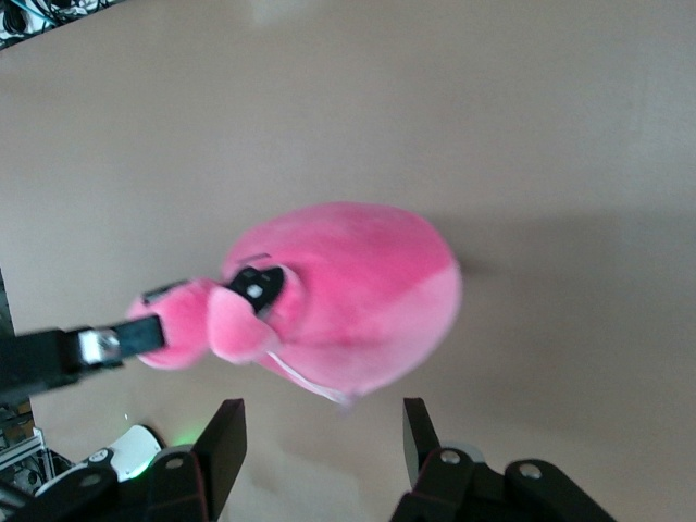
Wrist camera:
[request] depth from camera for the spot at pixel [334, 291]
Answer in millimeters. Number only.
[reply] 325
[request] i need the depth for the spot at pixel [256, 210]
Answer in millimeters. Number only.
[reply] 730
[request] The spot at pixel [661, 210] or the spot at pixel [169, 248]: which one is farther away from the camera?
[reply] spot at pixel [169, 248]
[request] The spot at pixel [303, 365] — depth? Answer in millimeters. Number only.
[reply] 329
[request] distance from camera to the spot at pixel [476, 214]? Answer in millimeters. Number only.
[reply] 541
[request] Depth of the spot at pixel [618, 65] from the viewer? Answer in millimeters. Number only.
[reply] 436
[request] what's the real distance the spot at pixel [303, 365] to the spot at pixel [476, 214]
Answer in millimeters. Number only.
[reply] 324
